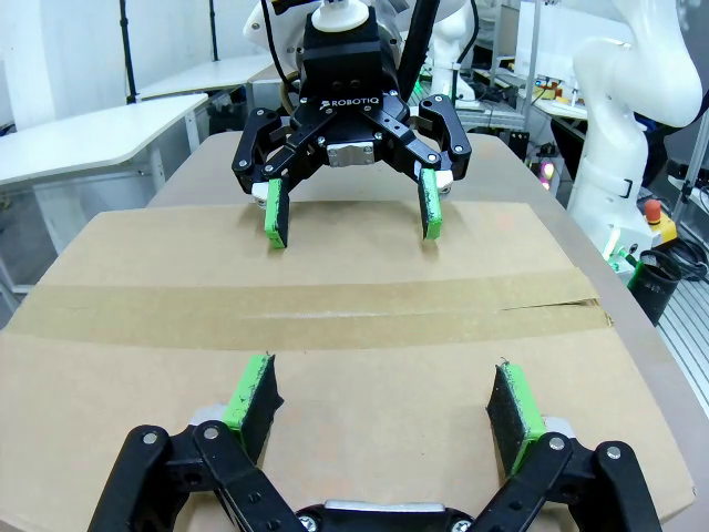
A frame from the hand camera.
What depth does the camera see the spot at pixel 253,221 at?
The range from the camera to the spot at pixel 253,221 is 10.6 in.
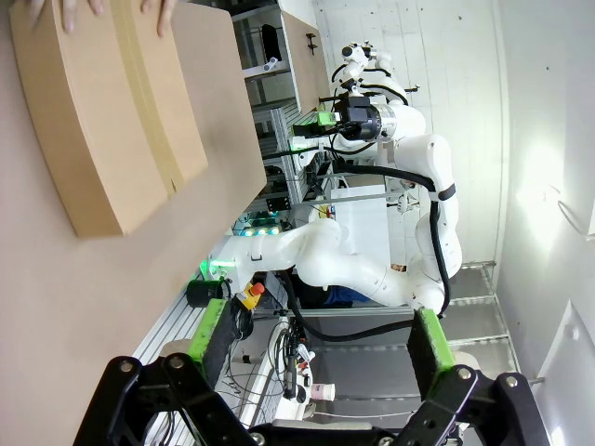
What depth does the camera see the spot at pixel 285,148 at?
The range from the camera to the spot at pixel 285,148 is 74.9 in.
